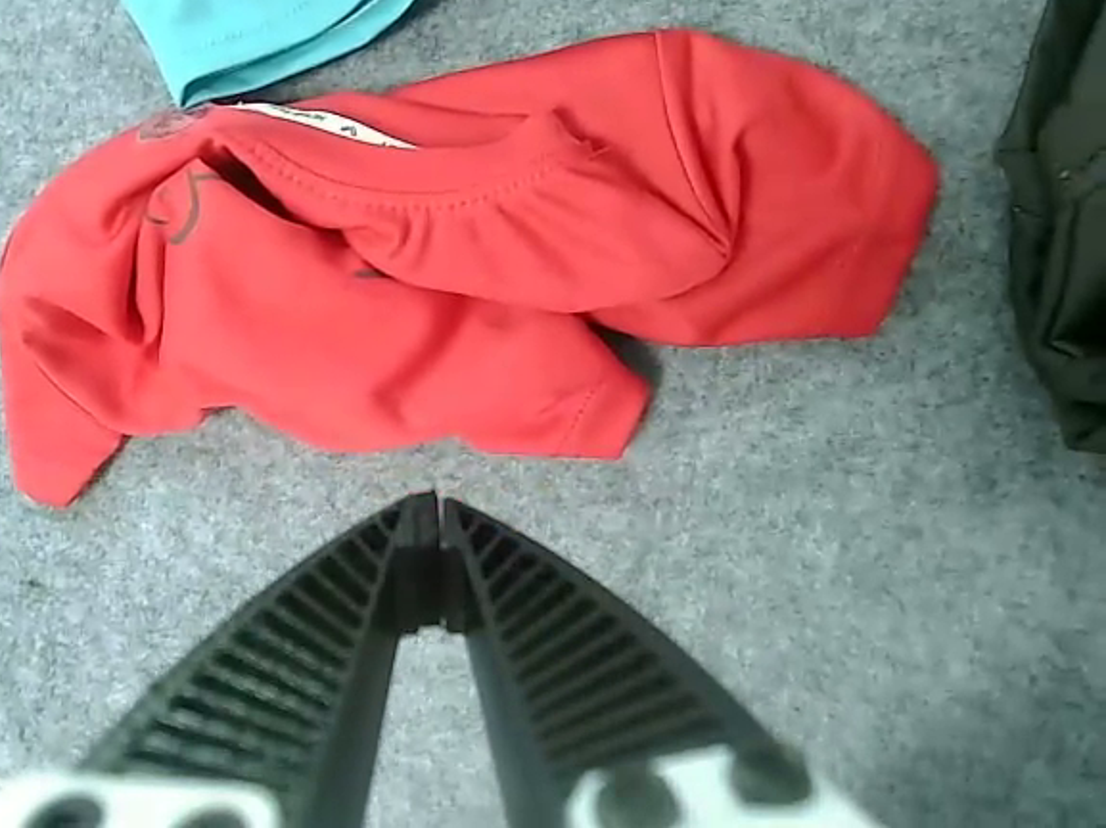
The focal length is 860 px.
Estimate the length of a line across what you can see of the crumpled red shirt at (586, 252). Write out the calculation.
Physical span ≈ 29.5 cm
Endpoints: (1, 353), (936, 192)
Span in the image = √((936 − 1)² + (353 − 192)²) = 949 px
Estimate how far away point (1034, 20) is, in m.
0.235
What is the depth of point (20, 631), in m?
0.318
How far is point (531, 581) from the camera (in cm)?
10.9
